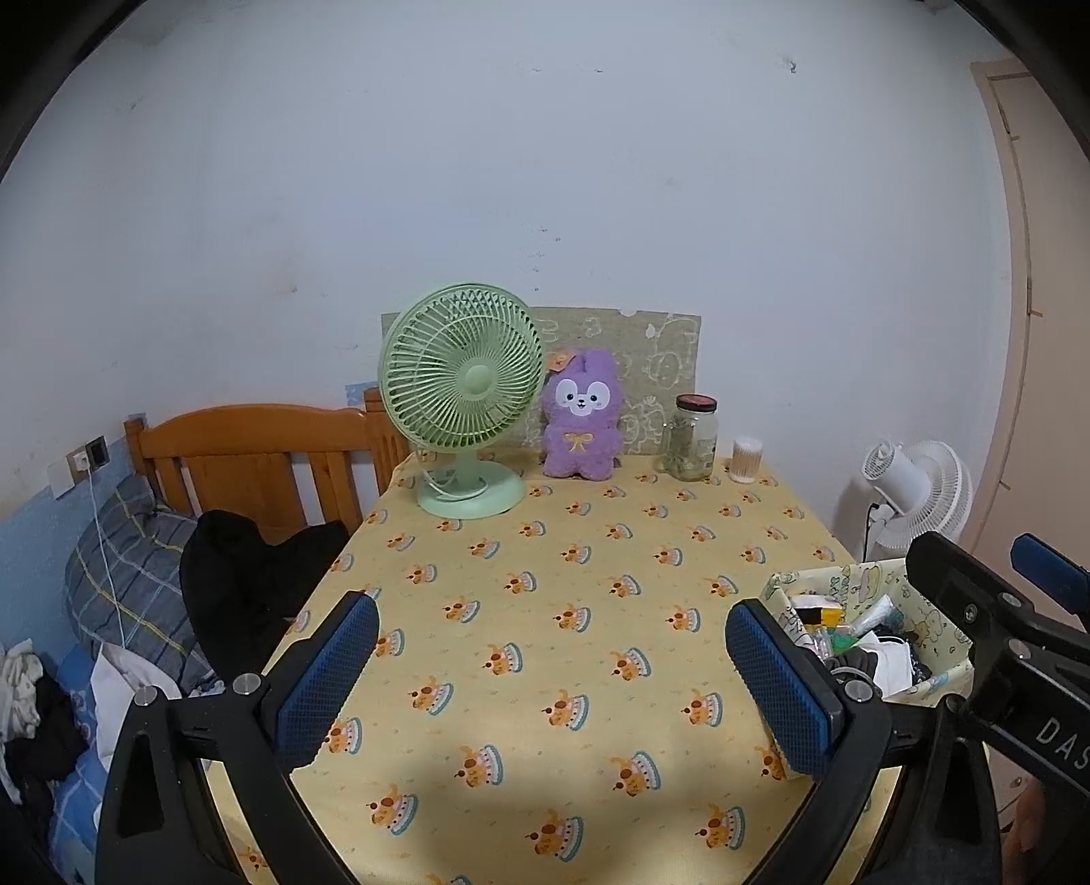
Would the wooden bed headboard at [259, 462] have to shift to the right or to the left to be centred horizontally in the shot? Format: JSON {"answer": "right"}
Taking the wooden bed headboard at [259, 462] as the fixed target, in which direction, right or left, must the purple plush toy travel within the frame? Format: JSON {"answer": "left"}
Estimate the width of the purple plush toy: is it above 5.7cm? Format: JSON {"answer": true}
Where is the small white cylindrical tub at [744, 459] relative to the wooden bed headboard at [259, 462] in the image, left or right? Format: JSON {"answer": "right"}
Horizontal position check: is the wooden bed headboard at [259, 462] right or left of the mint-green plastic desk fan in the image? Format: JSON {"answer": "left"}
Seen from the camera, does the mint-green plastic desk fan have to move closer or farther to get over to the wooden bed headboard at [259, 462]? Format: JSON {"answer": "farther"}
